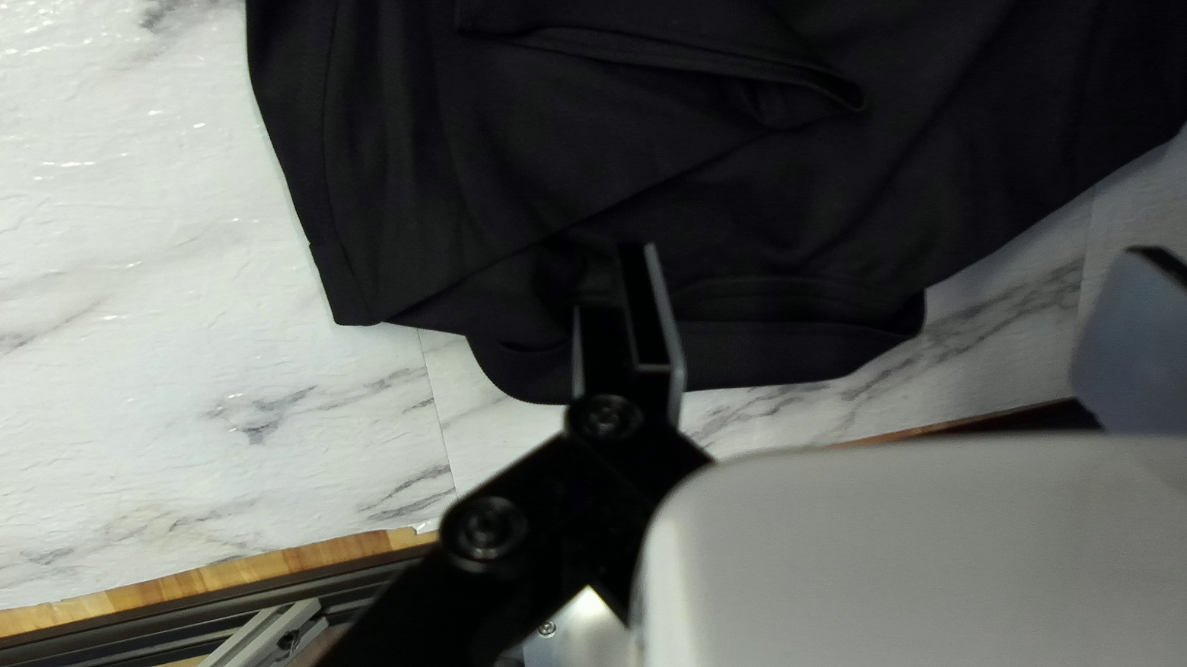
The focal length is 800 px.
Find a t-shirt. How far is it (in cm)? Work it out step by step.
Pixel: (772, 211)
Edges: (266, 125), (1182, 125)
Apparent size = 1182 - 266 = 916 px
Real size ~ 36.7 cm
Distance = focal length * real size / apparent size = 800 * 36.7 / 916 = 32.1 cm
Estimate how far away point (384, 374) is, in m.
0.35
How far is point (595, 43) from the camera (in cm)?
28.9
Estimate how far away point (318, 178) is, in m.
0.30
